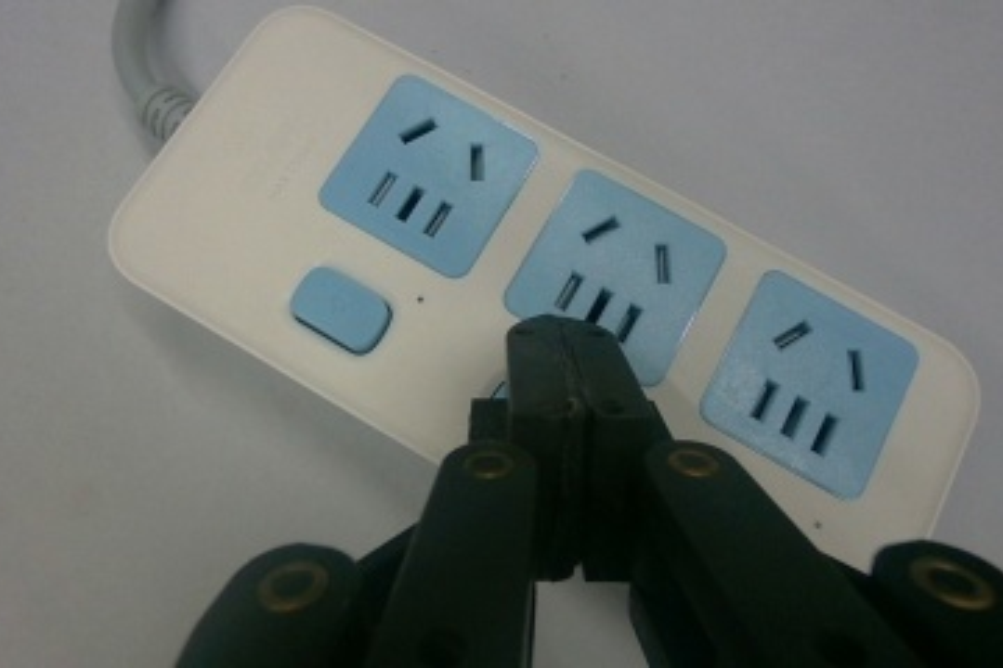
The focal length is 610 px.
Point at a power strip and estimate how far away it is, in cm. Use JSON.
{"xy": [363, 215], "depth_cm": 11.9}
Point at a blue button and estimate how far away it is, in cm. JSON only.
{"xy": [338, 307], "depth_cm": 11.4}
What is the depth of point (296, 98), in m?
0.124
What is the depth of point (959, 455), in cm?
11.2
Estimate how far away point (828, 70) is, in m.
0.161
